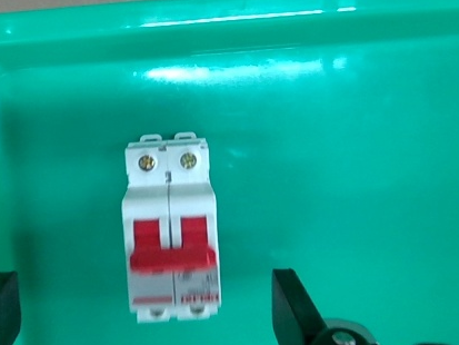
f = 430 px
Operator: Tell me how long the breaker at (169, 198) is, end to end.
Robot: 6.8 cm
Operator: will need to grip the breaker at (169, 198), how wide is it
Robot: 3.5 cm
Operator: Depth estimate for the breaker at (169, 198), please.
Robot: 16.1 cm
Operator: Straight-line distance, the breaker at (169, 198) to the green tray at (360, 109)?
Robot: 12.1 cm
